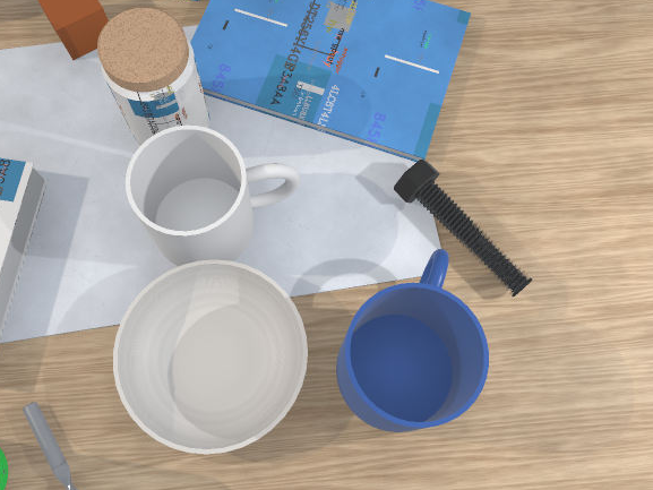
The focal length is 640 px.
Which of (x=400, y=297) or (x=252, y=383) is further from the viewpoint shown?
(x=252, y=383)

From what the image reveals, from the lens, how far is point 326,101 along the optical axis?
0.515 m

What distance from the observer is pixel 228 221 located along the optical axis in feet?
1.336

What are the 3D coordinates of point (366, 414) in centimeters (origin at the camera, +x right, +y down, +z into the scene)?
(2.5, 10.8, 41.0)

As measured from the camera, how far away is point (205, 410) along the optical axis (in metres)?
0.442

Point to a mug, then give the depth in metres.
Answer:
[199,194], 0.492 metres

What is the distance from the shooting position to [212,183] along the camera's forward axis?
495mm

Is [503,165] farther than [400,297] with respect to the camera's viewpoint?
Yes

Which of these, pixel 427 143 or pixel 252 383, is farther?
pixel 427 143

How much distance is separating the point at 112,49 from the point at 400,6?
25.5 cm

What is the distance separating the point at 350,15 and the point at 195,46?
132 mm

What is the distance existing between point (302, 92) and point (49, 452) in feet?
1.058

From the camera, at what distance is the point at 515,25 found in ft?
1.837

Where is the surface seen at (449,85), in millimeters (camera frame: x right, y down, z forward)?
(103, -133, 538)

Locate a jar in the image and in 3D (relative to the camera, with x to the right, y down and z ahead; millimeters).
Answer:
(152, 71), at (-110, -109, 402)

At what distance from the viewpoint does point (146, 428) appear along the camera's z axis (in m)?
0.411

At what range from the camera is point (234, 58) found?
523mm

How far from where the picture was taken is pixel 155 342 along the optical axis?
17.76 inches

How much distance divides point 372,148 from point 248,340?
18.1 cm

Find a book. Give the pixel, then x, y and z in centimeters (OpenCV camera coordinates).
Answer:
(332, 57), at (0.5, -15.4, 52.8)
